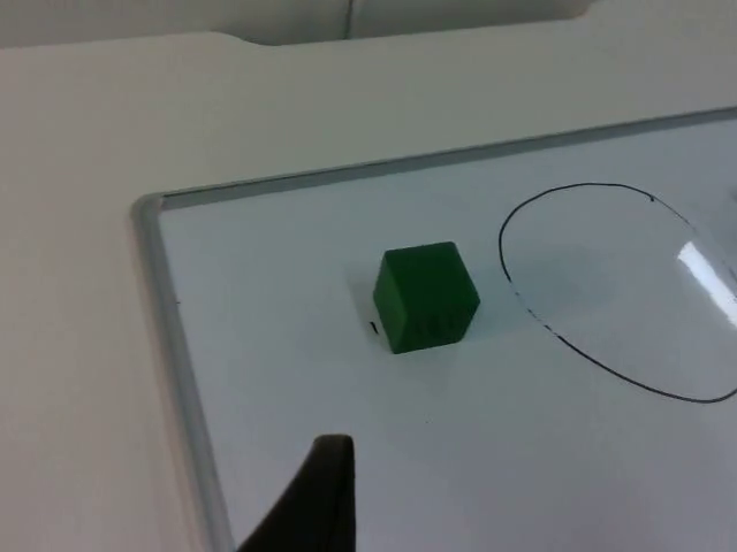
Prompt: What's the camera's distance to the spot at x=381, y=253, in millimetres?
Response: 511 mm

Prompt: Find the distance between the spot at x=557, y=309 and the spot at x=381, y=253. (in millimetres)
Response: 132 mm

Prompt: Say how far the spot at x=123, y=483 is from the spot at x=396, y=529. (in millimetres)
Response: 151 mm

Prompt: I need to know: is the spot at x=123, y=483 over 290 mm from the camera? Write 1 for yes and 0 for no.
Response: 1

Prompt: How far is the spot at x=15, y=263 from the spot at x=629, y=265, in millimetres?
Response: 434 mm

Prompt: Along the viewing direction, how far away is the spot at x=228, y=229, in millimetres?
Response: 506 mm

